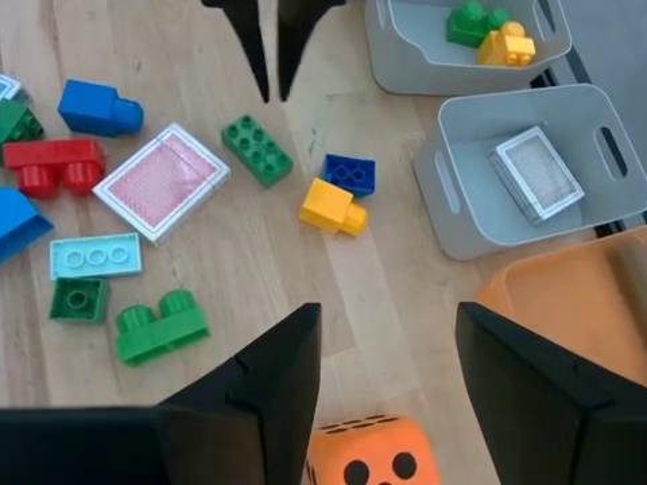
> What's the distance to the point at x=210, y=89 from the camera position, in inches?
16.7 inches.
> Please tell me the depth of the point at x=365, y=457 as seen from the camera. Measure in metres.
0.276 metres.
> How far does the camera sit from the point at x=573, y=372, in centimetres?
6.5 centimetres.
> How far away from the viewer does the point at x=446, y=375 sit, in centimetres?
38.3 centimetres.
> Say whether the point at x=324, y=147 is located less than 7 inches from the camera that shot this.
No.
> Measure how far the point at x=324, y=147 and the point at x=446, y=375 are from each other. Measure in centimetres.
24.3 centimetres.
